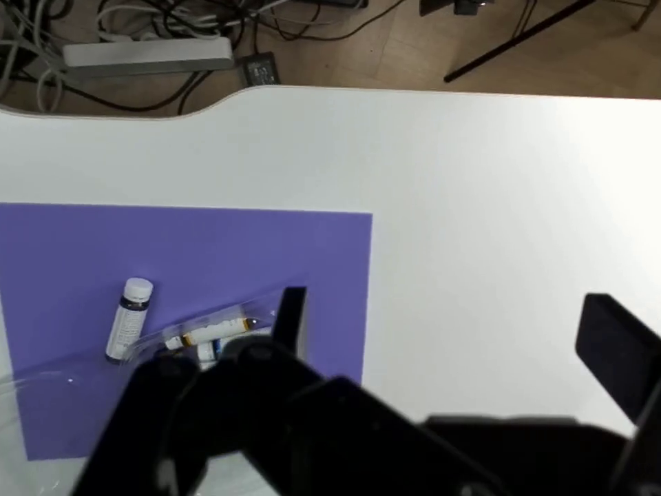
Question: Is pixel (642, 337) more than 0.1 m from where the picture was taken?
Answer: yep

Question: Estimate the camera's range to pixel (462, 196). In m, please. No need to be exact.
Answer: 0.48 m

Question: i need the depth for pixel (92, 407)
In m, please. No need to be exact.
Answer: 0.50 m

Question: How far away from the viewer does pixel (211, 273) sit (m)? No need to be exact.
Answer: 0.47 m

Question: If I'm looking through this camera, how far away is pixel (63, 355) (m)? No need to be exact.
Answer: 0.48 m

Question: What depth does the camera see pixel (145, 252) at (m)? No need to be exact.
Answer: 0.46 m

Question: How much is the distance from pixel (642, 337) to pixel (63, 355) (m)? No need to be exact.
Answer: 0.49 m

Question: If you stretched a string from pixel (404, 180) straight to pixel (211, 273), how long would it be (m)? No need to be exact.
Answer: 0.20 m

